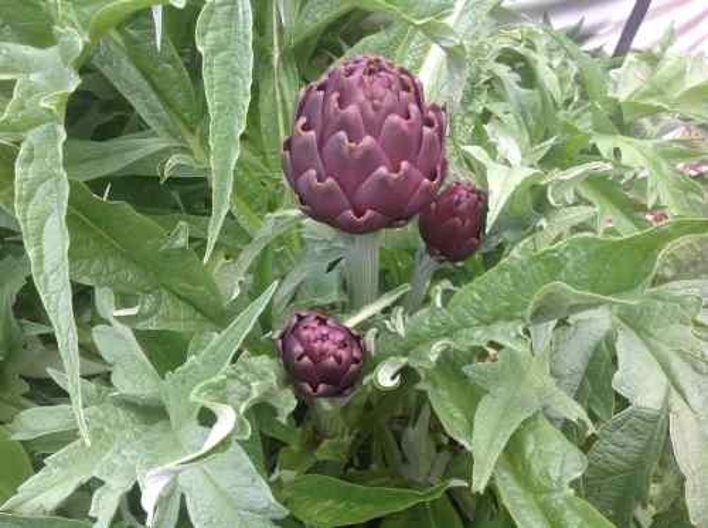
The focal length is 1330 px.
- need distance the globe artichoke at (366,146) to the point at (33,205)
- 0.175m
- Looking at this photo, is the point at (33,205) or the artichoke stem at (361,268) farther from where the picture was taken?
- The artichoke stem at (361,268)
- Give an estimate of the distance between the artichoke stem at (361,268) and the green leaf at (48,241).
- 0.196m
